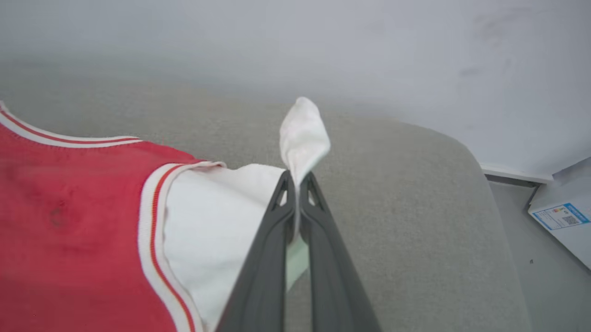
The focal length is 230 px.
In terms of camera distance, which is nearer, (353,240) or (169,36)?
(353,240)

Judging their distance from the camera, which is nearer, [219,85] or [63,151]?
[63,151]

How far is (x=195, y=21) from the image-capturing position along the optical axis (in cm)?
40.9

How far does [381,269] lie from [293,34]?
0.410 metres

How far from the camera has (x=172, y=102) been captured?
1.108 ft

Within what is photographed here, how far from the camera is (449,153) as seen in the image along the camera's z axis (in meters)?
0.367

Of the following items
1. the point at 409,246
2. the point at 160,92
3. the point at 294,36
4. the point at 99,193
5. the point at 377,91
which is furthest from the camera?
the point at 377,91

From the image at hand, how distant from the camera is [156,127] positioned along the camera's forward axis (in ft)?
1.002

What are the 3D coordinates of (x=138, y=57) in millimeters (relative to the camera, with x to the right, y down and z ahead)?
(-340, -231, 481)

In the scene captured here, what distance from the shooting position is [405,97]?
20.48 inches

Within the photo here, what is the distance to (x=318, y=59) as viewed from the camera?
0.457 meters

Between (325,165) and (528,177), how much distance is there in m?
0.842

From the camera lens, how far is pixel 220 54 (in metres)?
0.463

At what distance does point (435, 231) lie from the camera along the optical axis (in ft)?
0.925

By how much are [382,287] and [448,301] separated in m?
0.079

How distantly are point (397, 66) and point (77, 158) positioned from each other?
544 millimetres

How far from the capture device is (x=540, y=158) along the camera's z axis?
0.665 m

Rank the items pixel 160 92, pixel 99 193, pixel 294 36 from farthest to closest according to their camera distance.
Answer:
pixel 294 36, pixel 160 92, pixel 99 193

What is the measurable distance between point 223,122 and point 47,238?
0.754 feet

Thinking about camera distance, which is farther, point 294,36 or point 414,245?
point 294,36

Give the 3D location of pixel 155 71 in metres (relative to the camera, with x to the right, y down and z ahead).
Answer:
(-0.318, -0.211, 0.508)

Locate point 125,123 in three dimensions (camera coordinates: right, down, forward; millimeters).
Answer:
(-231, -55, 303)

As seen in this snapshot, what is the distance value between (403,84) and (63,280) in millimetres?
612
